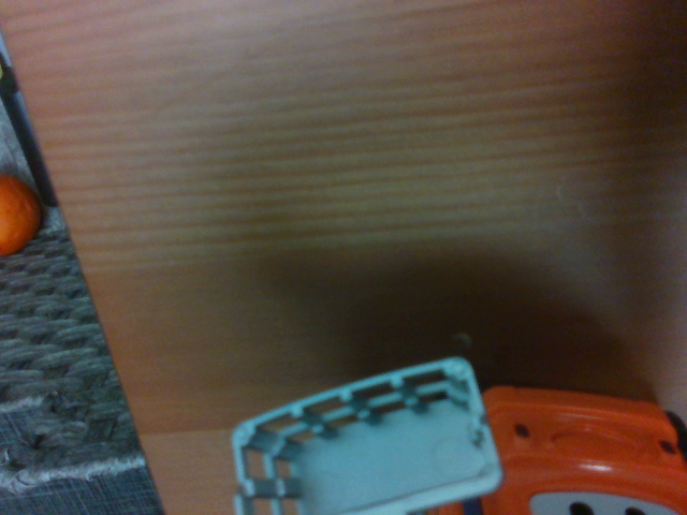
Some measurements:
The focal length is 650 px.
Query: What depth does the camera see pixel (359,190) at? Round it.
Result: 10 centimeters
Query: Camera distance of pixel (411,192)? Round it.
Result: 10 centimeters
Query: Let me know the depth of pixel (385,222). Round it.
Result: 10 centimeters
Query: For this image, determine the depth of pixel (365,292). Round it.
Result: 11 centimeters
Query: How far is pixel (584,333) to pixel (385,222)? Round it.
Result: 4 centimeters
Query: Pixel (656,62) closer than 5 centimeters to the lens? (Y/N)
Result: N
